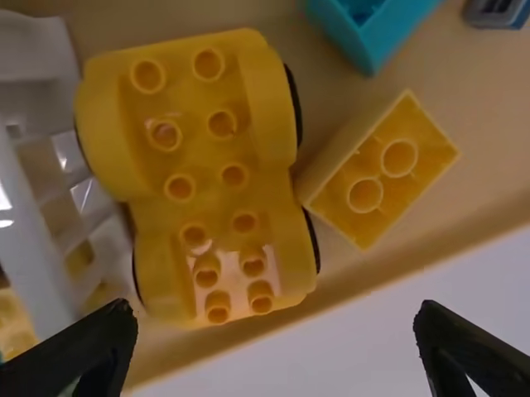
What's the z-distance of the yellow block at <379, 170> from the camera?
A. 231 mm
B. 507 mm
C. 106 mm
C. 106 mm
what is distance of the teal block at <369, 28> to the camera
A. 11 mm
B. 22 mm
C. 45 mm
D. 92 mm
D. 92 mm
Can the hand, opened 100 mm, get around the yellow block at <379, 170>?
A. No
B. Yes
B. Yes
